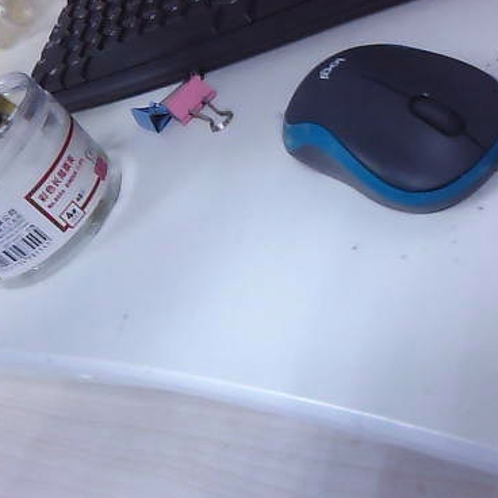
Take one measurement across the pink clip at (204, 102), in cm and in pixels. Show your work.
True size: about 2.6 cm
Edge pixels: (184, 123), (215, 92)
Size in the image = sqrt((215 - 184)^2 + (123 - 92)^2) = 44 px
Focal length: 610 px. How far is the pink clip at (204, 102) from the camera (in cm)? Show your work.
Distance = focal length * true size / size in the image = 610 * 2.6 / 44 = 36.0 cm
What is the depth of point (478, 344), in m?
0.183
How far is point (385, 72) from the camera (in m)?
0.225
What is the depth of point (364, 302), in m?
0.214
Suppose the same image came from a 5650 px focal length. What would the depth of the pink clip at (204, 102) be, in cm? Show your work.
Distance = focal length * true size / size in the image = 5650 * 2.6 / 44 = 333.9 cm
